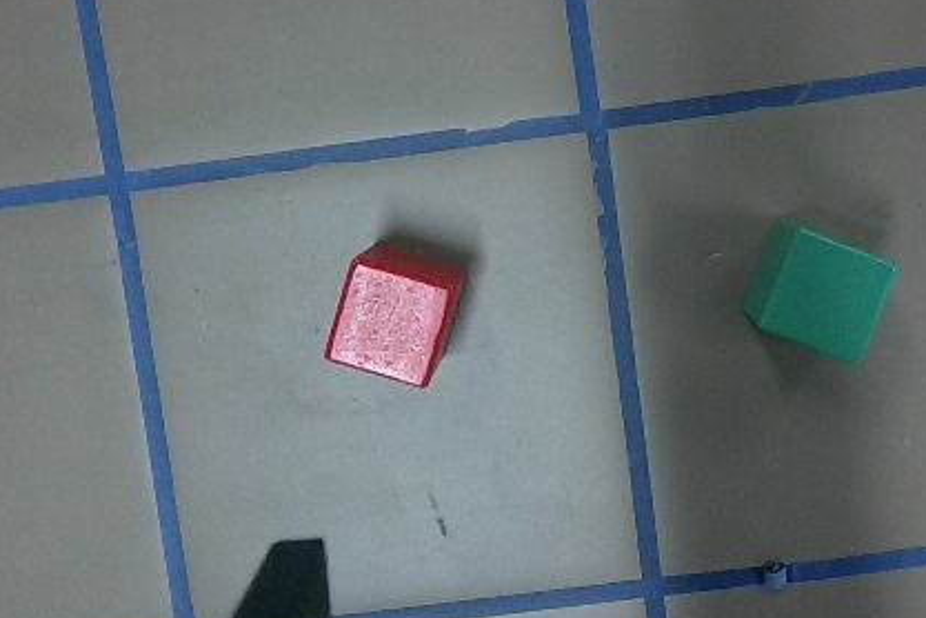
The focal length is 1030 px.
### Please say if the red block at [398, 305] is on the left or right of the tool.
left

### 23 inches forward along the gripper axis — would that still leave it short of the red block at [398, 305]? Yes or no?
no

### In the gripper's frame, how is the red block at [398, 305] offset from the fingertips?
left by 3.3 inches, down by 1.2 inches and forward by 11.8 inches

